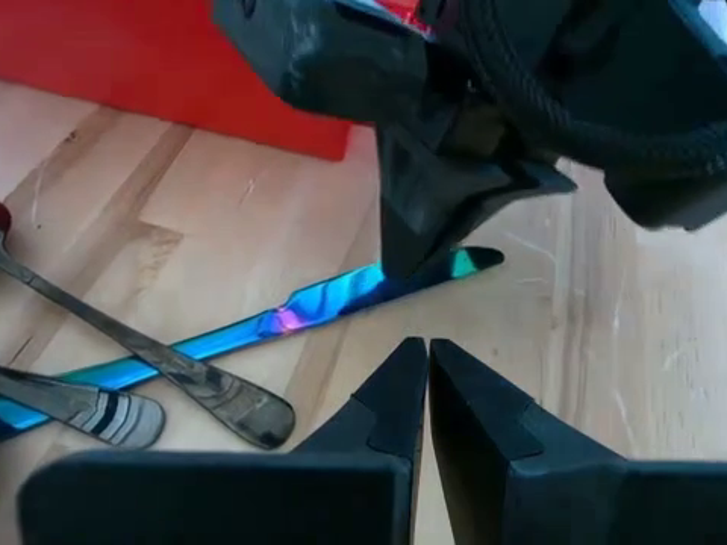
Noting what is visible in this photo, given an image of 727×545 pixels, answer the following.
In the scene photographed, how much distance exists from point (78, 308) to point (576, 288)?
0.225 m

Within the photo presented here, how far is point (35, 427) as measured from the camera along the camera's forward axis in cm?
18.2

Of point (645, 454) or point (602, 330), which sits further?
point (602, 330)

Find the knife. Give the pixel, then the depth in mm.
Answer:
[302, 311], 216 mm

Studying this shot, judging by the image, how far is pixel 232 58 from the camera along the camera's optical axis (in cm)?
23.3

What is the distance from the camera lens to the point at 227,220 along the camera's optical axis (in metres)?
0.243

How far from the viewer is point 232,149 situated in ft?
0.892

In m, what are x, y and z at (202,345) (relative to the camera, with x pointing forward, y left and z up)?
(0.204, 0.066, -0.030)

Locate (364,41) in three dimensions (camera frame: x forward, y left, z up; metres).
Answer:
(0.107, 0.000, 0.050)

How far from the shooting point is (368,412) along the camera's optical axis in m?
0.070

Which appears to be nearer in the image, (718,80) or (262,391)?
(718,80)

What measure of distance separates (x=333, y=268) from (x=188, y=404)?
0.086m

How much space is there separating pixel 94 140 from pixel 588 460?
286 mm

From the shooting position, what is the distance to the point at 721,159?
0.358ft

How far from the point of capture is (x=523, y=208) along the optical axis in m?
0.265

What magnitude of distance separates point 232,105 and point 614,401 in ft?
0.759

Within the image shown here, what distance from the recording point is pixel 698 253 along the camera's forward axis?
0.845 ft

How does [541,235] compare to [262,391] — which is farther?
[541,235]
